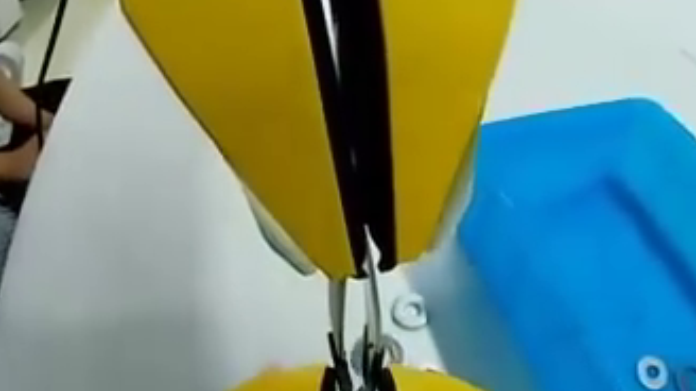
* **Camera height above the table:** 15.8 cm
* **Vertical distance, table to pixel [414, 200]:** 11.6 cm
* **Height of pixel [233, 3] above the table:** 14.1 cm
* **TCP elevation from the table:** 2.8 cm
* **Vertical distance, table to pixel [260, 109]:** 13.0 cm
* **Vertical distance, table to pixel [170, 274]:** 0.0 cm
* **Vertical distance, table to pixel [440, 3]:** 13.9 cm
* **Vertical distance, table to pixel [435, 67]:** 13.2 cm
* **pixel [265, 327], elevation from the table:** 0.0 cm
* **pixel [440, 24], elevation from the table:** 13.6 cm
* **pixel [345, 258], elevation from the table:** 11.0 cm
